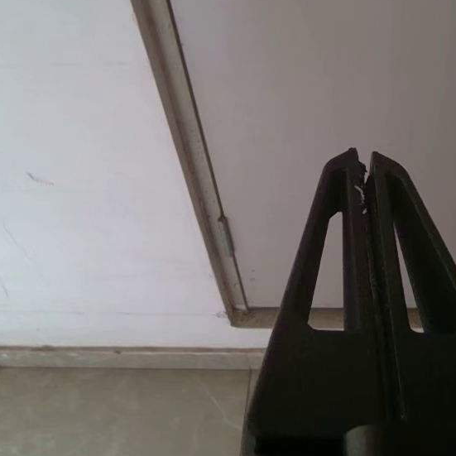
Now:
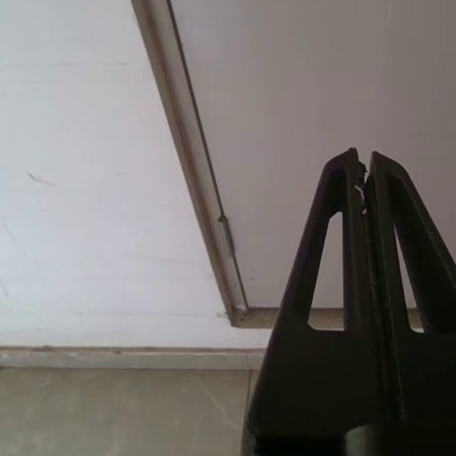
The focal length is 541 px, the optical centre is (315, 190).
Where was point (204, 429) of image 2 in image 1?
[204, 428]
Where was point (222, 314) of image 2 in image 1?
[221, 313]
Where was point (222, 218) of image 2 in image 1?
[221, 217]
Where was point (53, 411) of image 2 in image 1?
[53, 411]
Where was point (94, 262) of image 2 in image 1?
[94, 262]
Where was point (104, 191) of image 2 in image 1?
[104, 191]
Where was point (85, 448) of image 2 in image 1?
[85, 448]
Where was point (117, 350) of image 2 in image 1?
[117, 350]
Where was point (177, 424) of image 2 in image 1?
[177, 423]
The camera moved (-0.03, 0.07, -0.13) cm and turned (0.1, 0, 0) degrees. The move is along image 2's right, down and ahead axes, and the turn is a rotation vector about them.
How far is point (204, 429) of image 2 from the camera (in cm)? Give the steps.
Same point in image 1: (204, 428)
Lens distortion: small
With the camera's turn undone = (204, 428) rotated by (-0.1, 0, 0) degrees = (204, 429)
Parallax in x = 204 - 204 = 0 px, too small to triangulate
Estimated depth ≈ 114.8 cm
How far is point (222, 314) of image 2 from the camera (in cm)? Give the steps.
Same point in image 1: (221, 313)
Lens distortion: small
With the camera's turn undone = (221, 313) rotated by (-0.1, 0, 0) degrees = (221, 314)
Parallax in x = 221 - 222 = -1 px, too small to triangulate
Estimated depth ≈ 108.1 cm
